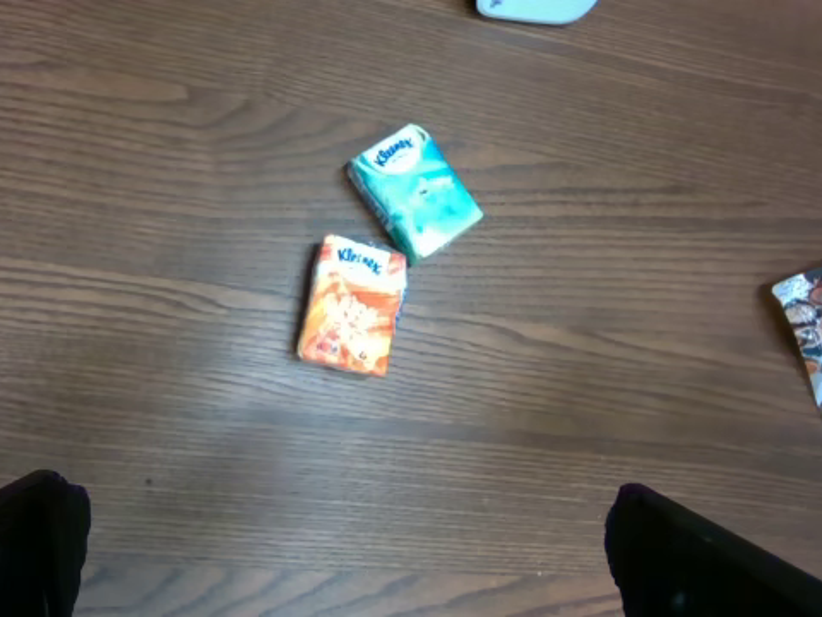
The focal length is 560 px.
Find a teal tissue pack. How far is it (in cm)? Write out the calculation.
Location: (403, 177)
Edges: (380, 143), (448, 242)
Apparent size = sqrt((448 - 380)**2 + (242 - 143)**2) = 120 px
True size ~ 7.3 cm
Depth = focal length * true size / apparent size = 560 * 7.3 / 120 = 34.1 cm
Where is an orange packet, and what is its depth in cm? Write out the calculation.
Location: (358, 288)
Edges: (340, 367), (367, 245)
Apparent size = sqrt((367 - 340)**2 + (367 - 245)**2) = 125 px
True size ~ 7.3 cm
Depth = focal length * true size / apparent size = 560 * 7.3 / 125 = 32.7 cm
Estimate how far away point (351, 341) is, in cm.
31.6
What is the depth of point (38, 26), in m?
0.329
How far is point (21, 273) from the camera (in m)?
0.310
